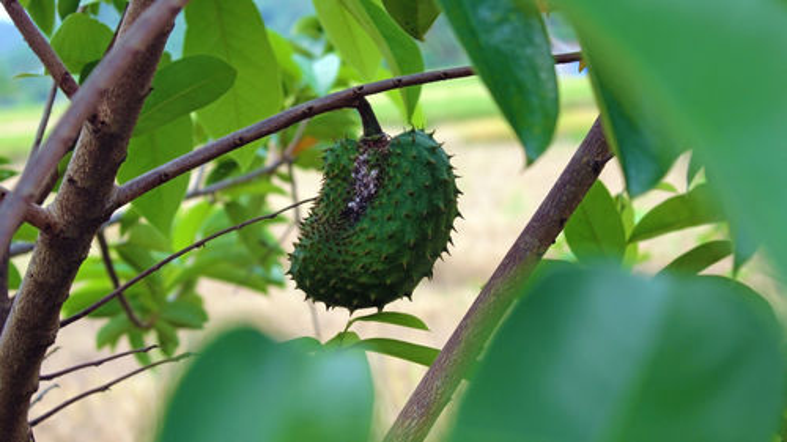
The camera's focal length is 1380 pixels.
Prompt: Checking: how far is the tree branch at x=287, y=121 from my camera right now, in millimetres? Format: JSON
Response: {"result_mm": 1020}

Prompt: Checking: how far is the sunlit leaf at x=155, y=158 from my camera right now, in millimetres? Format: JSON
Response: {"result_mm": 1273}

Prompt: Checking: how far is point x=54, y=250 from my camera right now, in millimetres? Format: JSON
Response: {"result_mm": 1041}

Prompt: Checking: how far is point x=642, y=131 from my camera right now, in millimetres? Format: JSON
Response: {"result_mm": 768}

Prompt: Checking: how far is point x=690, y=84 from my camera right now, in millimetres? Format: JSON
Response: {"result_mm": 614}

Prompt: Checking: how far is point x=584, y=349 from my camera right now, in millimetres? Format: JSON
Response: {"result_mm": 638}

